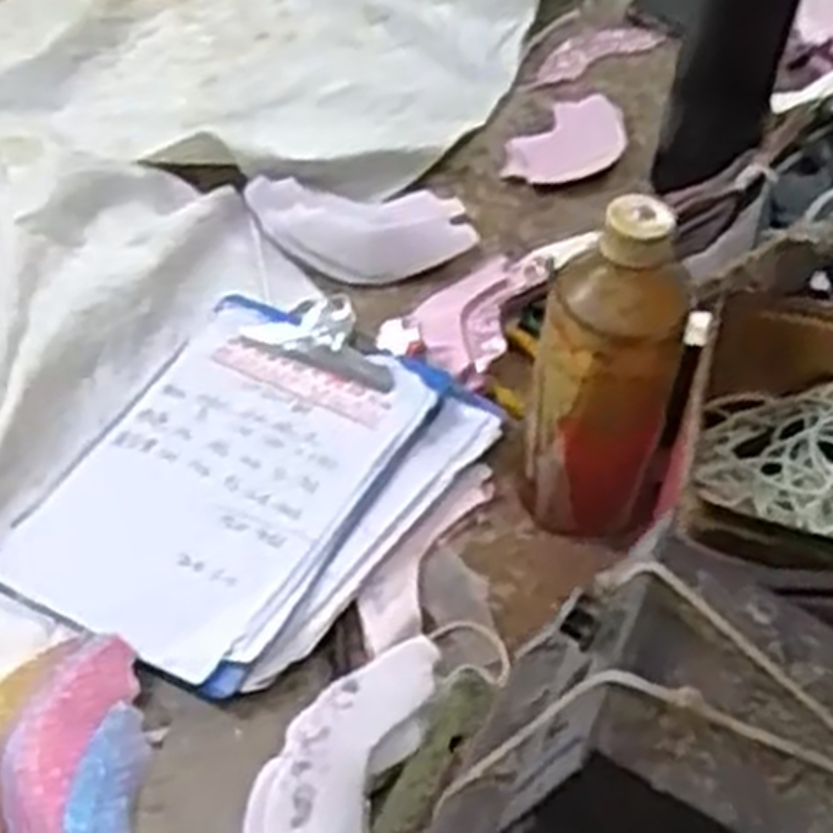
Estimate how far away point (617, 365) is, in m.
0.62
